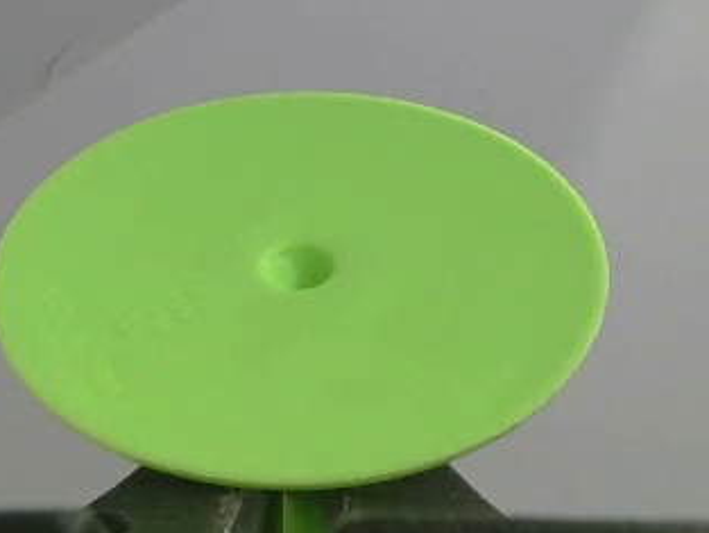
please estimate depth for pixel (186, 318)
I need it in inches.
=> Approximately 3.9in.
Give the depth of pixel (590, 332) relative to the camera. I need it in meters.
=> 0.097m from the camera.
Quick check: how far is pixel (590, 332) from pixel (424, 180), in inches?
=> 1.4in
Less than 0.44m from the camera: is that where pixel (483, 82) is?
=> no
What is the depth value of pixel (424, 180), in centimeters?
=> Looks like 12.1cm.
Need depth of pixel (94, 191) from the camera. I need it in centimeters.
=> It's 11.9cm away.
